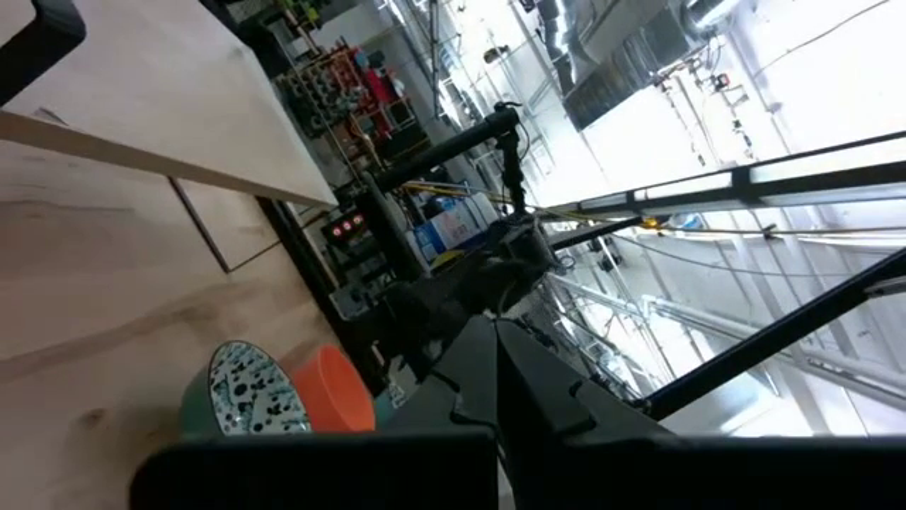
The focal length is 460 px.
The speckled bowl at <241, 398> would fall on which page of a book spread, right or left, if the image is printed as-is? Left.
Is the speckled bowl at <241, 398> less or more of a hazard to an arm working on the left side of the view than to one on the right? More.
